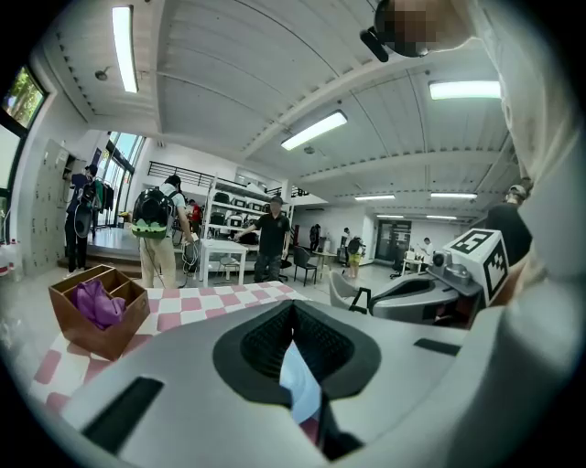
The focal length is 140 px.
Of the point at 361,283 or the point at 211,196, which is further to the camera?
the point at 361,283

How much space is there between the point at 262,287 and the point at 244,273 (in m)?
2.667

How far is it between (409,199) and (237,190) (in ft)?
18.286

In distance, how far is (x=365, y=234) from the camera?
5.110 metres

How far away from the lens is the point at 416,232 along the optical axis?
4.649 m

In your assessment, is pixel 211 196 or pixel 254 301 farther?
pixel 211 196

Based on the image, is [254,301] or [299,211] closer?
[254,301]

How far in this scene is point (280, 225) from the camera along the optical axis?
2017 mm

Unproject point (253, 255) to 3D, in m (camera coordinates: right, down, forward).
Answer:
(-1.059, 0.619, 3.636)

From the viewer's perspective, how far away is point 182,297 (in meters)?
0.385

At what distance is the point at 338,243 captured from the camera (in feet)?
16.992

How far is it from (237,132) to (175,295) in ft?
9.898

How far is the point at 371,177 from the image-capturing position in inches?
131.22

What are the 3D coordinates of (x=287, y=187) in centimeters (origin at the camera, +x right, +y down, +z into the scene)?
(-15.7, -135.1, 402.1)

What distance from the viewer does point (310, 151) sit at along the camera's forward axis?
2.169m

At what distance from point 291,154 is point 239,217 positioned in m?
1.877

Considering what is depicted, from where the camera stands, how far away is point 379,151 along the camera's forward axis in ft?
7.331

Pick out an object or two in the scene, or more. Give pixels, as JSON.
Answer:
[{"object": "wooden box", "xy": [100, 311]}]
